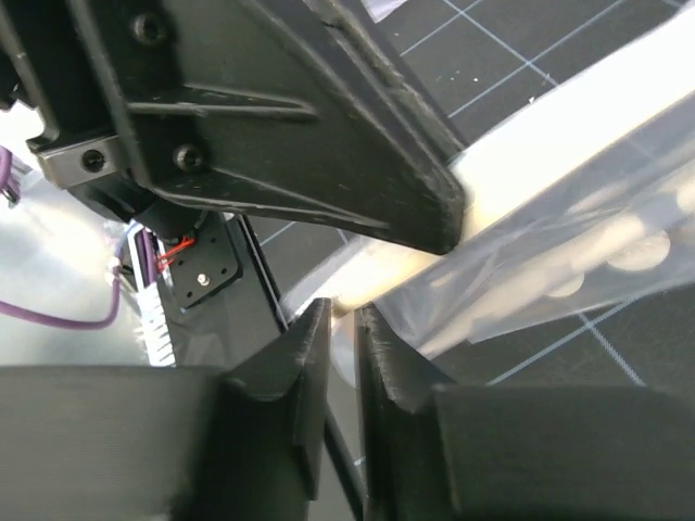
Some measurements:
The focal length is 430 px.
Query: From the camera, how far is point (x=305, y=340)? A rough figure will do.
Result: 0.10 m
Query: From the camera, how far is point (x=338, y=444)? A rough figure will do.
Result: 0.29 m
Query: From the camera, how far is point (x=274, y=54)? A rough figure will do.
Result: 0.08 m
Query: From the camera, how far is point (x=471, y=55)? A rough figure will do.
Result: 0.39 m
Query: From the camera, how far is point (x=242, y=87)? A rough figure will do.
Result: 0.09 m
